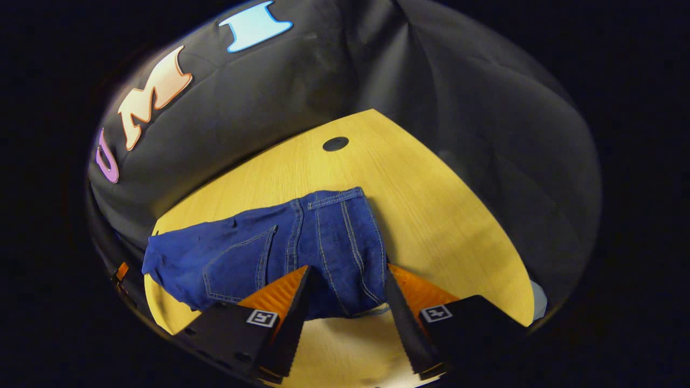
How far does the camera sit from the spot at (445, 263) in inches?
5.3 inches
Is the spot at (321, 305) in excess of 2 inches from the lens?
Yep
distance from camera to the spot at (398, 286) in inches?
3.8 inches
distance the spot at (398, 286) and the spot at (297, 281)
[inches]
2.8 inches
the spot at (253, 302) further than 1.3 inches from cam
Yep
How far is the spot at (467, 270) from where the picture was taken in inches?
4.7 inches
